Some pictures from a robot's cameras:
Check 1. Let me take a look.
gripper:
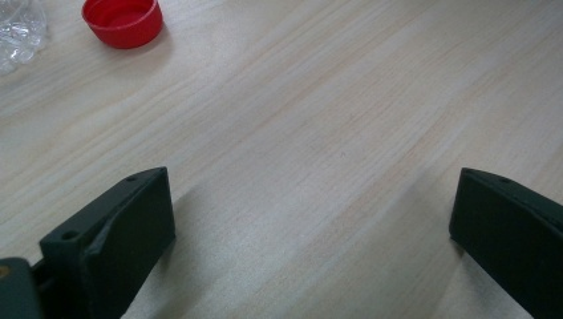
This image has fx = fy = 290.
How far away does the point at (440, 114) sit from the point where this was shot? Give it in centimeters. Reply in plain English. Estimated at 12.0 centimetres.
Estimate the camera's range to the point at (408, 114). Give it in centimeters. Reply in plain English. Close to 11.9 centimetres.
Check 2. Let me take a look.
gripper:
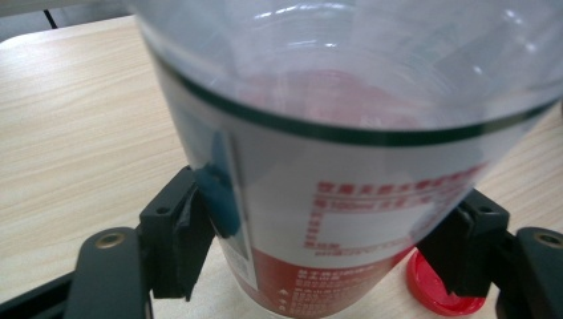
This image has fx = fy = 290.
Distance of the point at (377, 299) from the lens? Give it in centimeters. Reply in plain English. Somewhere near 13.5 centimetres.
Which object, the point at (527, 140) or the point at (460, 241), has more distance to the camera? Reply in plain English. Looks like the point at (527, 140).
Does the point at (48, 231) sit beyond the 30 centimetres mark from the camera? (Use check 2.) no
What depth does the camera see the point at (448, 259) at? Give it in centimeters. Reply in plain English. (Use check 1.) 9.4 centimetres or so.
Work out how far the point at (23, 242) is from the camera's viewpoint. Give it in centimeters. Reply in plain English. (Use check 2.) About 14.7 centimetres from the camera.
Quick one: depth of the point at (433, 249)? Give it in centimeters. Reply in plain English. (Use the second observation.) Estimated at 8.6 centimetres.
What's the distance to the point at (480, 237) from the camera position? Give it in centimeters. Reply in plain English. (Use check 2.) Its depth is about 7.1 centimetres.
